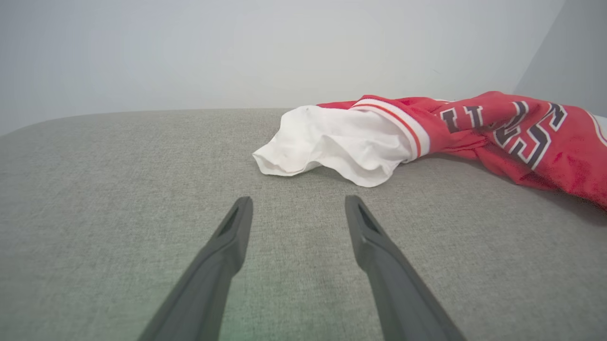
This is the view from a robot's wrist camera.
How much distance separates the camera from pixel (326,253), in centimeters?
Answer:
14.6
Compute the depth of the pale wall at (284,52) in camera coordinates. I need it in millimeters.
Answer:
412
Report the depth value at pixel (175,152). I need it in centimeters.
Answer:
22.9
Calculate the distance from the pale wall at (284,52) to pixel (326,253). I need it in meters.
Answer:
0.371
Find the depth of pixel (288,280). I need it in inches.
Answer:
5.3
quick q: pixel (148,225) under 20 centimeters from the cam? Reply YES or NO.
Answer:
YES
